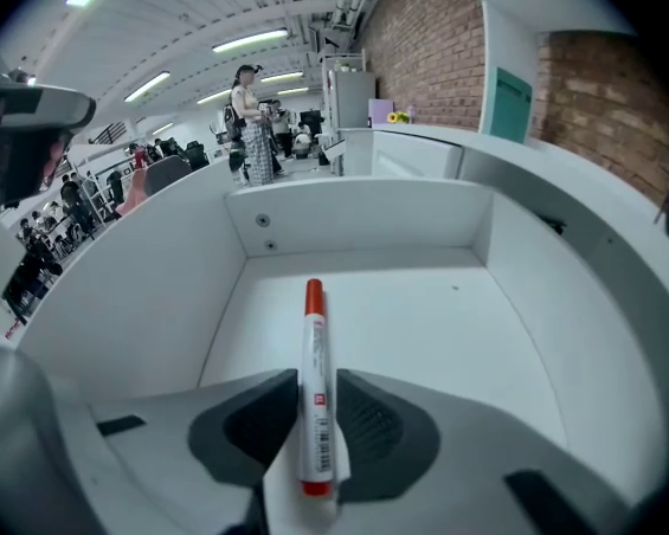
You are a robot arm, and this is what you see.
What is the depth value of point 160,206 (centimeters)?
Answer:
The camera is 7.9 centimeters from point 160,206.
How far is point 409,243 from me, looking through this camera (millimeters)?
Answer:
197 millimeters.
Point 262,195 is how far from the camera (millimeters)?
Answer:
About 156 millimeters.
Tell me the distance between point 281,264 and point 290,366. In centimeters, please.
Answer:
The distance is about 11.0 centimeters.
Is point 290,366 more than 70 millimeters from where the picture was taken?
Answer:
yes
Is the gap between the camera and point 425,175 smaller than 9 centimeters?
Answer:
no
